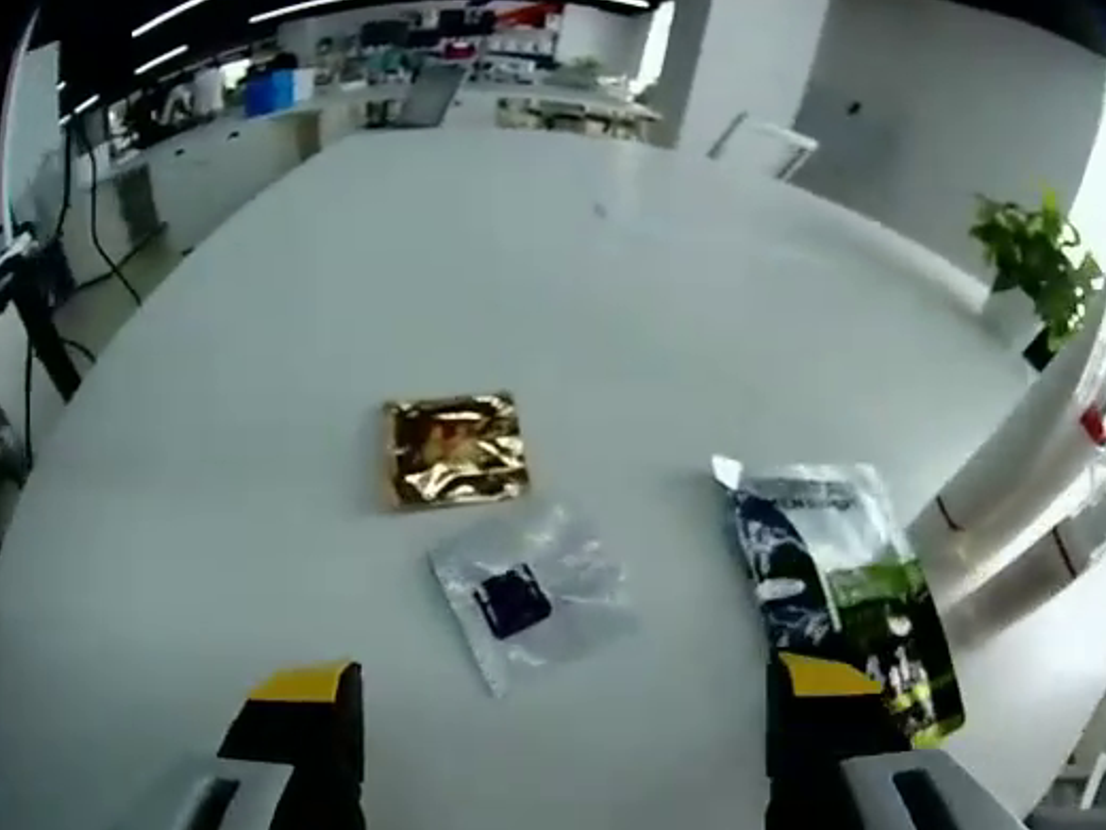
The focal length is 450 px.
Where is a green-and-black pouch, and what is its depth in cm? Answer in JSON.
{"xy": [843, 594], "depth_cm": 16.3}
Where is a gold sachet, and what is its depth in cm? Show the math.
Pixel: (456, 450)
Endpoints: (390, 458), (521, 444)
Size in pixels = √((521 − 390)² + (458 − 444)²) = 132 px
True size ≈ 5.9 cm
Depth = focal length × true size / size in pixels = 450 × 5.9 / 132 = 20.1 cm
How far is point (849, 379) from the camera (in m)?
0.279
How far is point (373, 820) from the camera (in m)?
0.101
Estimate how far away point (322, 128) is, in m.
1.807
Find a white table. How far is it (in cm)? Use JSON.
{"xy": [252, 375], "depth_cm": 21.2}
